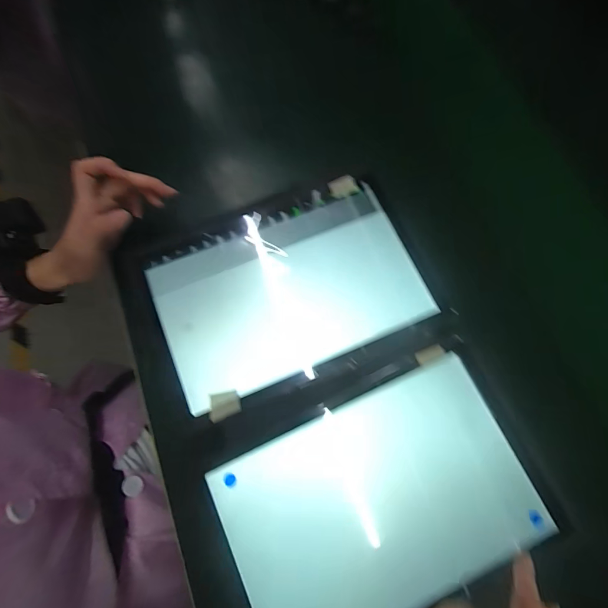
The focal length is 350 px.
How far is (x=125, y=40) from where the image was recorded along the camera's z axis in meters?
0.677

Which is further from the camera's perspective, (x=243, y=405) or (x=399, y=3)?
(x=399, y=3)

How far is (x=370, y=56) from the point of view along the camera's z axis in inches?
26.45

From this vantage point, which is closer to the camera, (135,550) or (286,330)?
(286,330)

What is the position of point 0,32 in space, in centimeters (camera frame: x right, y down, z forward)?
(-55.2, -49.5, 64.2)

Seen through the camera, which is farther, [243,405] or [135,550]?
[135,550]

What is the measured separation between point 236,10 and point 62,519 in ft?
2.513

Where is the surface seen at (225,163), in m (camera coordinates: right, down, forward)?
(-0.201, -0.362, 0.908)

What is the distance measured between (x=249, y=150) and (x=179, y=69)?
22.1 cm

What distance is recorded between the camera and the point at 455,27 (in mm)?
618

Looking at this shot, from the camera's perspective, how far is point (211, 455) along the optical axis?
0.944ft

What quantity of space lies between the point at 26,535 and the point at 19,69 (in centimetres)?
86.2

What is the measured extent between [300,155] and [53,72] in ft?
1.749

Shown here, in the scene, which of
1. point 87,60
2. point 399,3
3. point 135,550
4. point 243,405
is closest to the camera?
point 243,405

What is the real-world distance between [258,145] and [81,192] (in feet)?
2.129

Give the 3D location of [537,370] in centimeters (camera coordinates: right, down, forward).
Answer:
(32.3, 9.3, 49.0)

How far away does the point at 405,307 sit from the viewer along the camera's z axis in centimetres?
32.2

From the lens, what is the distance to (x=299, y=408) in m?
0.297

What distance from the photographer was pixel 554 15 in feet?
1.859

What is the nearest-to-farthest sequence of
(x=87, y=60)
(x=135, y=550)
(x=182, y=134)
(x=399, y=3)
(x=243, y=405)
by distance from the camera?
(x=243, y=405), (x=135, y=550), (x=399, y=3), (x=87, y=60), (x=182, y=134)

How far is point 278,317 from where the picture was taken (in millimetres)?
319

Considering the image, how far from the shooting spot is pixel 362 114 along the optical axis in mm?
782

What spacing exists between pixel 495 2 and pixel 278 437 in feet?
2.404
